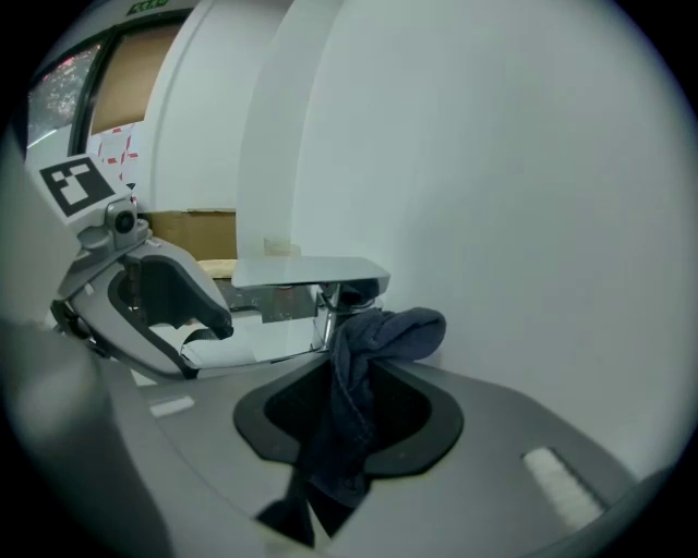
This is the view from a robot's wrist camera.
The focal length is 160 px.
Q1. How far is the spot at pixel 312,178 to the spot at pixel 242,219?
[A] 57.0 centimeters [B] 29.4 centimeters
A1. [B] 29.4 centimeters

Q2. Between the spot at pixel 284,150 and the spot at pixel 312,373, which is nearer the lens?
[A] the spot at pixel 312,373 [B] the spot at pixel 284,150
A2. [A] the spot at pixel 312,373

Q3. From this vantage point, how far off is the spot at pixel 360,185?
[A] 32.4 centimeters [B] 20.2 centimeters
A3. [B] 20.2 centimeters

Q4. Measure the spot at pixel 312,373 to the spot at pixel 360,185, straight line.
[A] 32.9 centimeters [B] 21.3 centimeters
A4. [B] 21.3 centimeters

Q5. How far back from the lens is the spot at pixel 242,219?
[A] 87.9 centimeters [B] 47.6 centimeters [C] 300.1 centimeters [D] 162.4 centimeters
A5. [B] 47.6 centimeters

